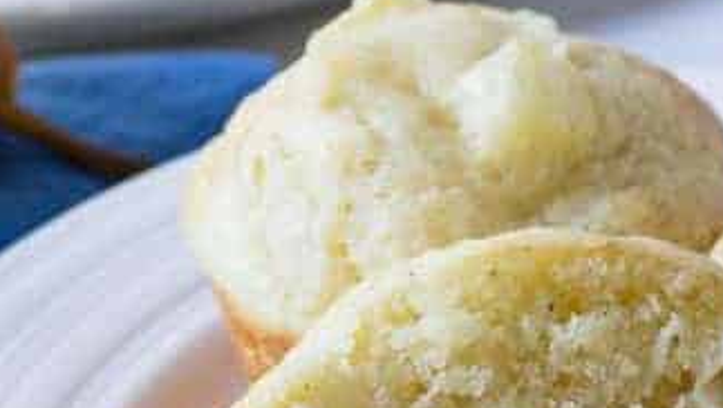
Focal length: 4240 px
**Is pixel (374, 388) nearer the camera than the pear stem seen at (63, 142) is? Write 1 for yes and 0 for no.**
1

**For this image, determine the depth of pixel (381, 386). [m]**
0.466 m

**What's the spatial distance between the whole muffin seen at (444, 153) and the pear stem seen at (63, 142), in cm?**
9.1 cm

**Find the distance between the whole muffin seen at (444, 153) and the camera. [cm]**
52.5 cm

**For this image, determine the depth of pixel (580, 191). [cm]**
52.9 cm

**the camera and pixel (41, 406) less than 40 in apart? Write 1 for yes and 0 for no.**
1

